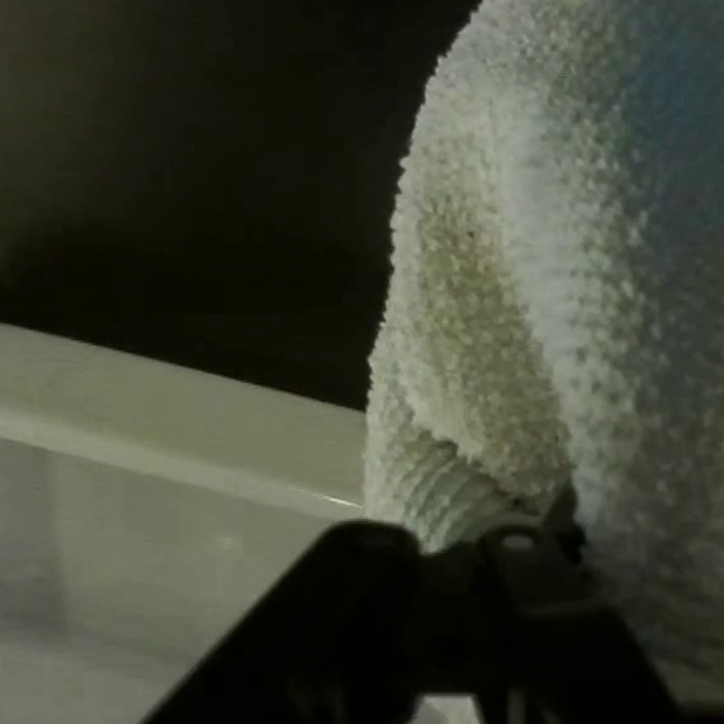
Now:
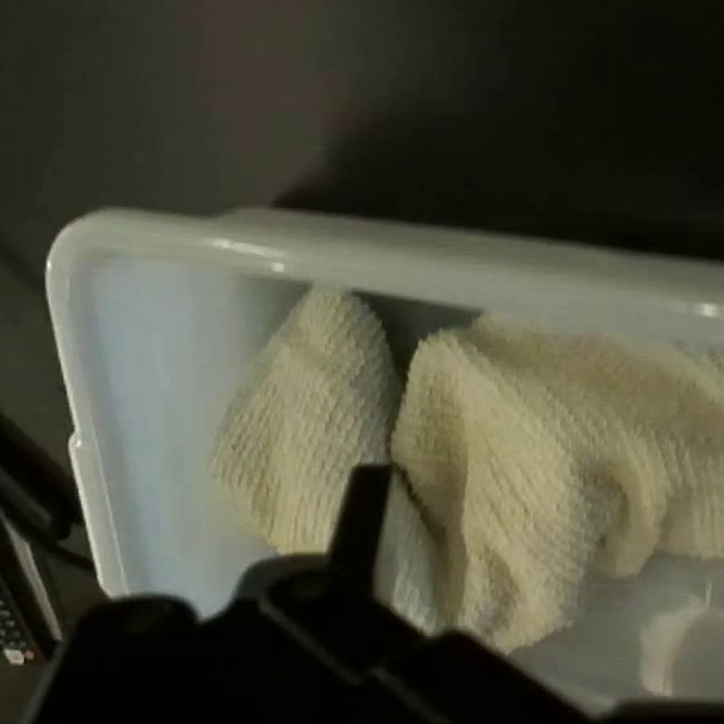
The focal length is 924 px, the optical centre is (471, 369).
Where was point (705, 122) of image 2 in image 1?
[316, 290]
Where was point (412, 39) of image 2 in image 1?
[79, 184]
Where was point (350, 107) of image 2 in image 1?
[21, 224]
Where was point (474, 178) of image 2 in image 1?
[133, 296]
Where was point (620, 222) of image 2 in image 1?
[252, 346]
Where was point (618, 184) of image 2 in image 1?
[251, 320]
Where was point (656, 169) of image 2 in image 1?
[280, 315]
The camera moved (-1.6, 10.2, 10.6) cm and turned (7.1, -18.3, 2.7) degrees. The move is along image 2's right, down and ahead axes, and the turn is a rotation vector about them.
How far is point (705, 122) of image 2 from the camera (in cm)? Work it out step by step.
Same point in image 1: (316, 290)
Lens distortion: small
Without the rotation = (316, 290) rotated by (-7.1, 18.3, -2.7) degrees = (613, 406)
Shift in y = 406 - 122 = 284 px
Pixels from centre = 406 - 369 = 37 px
Depth = (focal length * move down - pixels from centre * move ahead) / shift = (924 * 10.2 - 37 * 10.6) / 284 = (9424.8 - 392.2) / 284 = 9032.6 / 284 = 31.8 cm
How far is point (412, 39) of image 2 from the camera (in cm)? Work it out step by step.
Same point in image 1: (79, 184)
Lens distortion: small
Without the rotation = (79, 184) rotated by (-7.1, 18.3, -2.7) degrees = (394, 321)
Shift in y = 321 - 39 = 282 px
Pixels from centre = 321 - 369 = -48 px
Depth = (focal length * move down - pixels from centre * move ahead) / shift = (924 * 10.2 - (-48) * 10.6) / 282 = (9424.8 - (-508.8)) / 282 = 9933.6 / 282 = 35.2 cm
